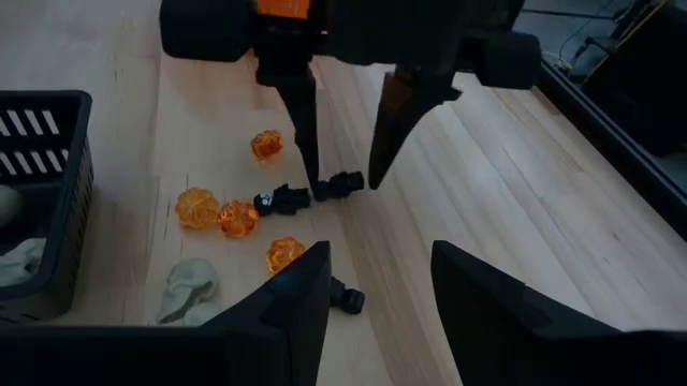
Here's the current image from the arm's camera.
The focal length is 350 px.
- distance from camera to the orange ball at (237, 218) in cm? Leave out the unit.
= 20
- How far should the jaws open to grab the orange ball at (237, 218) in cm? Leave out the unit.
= 2
